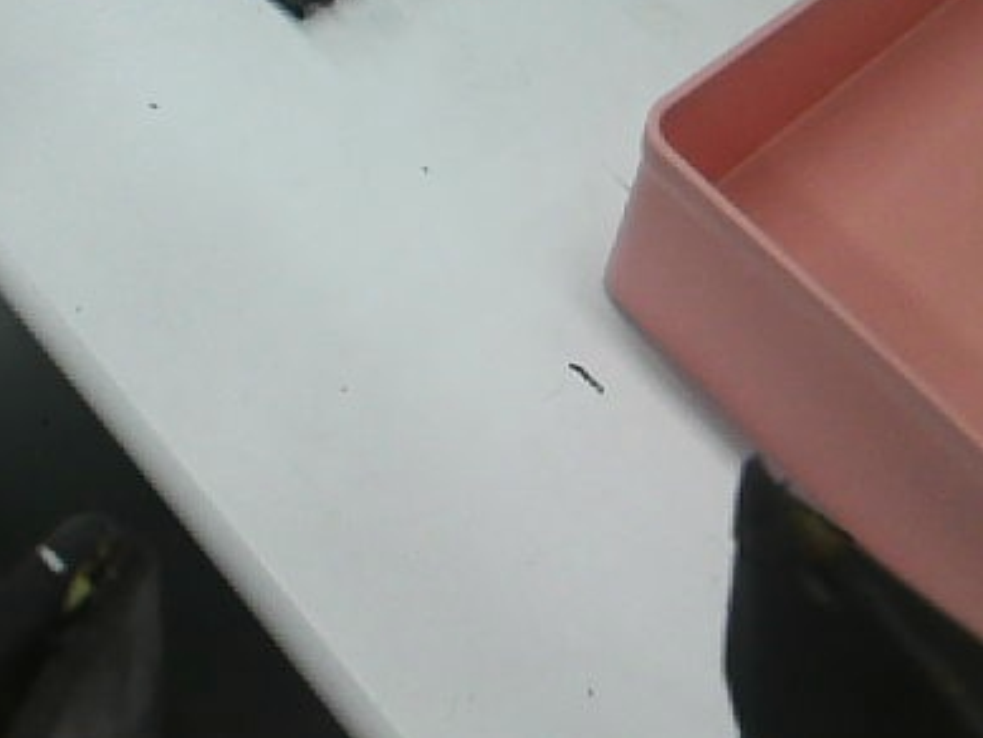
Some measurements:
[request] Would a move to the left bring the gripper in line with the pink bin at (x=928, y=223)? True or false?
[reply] false
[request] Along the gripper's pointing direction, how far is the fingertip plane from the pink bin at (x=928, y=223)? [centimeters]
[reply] 36.0 centimeters
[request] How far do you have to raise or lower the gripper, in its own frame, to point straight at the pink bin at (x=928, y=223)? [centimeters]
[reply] down: 8.6 centimeters
